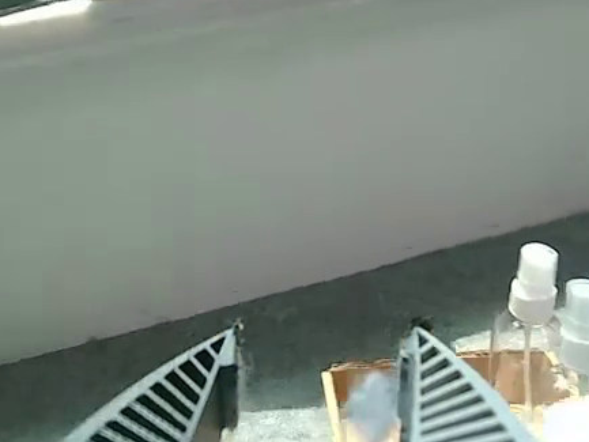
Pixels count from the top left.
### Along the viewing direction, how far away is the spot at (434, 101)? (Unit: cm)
About 51 cm

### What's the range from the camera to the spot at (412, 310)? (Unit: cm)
About 50 cm

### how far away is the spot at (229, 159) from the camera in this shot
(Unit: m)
About 0.48 m

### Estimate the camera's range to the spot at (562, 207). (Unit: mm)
About 600 mm

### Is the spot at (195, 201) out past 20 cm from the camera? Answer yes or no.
Yes

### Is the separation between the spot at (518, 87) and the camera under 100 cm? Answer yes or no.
Yes

